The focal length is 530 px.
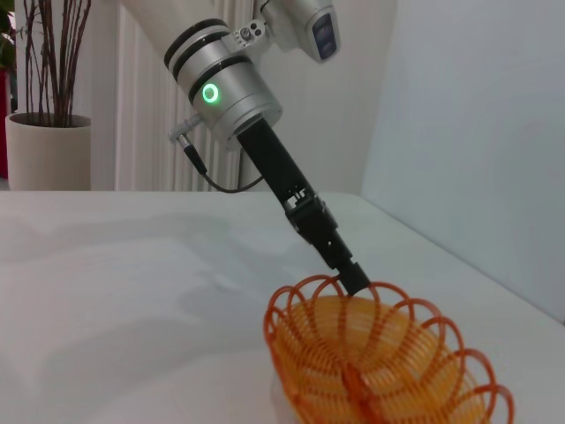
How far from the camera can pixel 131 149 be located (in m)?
1.693

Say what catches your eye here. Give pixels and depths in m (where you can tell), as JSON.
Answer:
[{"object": "basket", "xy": [380, 362]}, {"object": "pale plant pot", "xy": [44, 151], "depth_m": 1.993}]

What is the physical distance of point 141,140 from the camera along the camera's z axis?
5.545 feet
